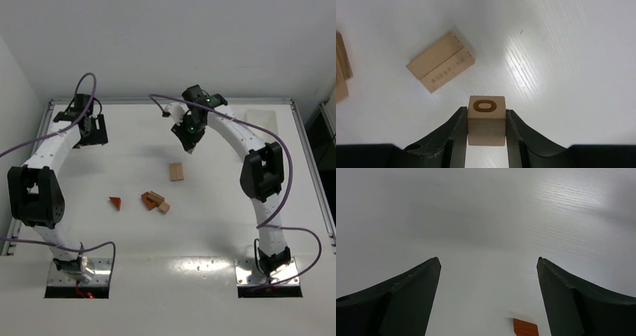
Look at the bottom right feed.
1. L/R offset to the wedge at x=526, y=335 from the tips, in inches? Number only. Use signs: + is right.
2.1
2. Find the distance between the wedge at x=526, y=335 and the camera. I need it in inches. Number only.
11.7
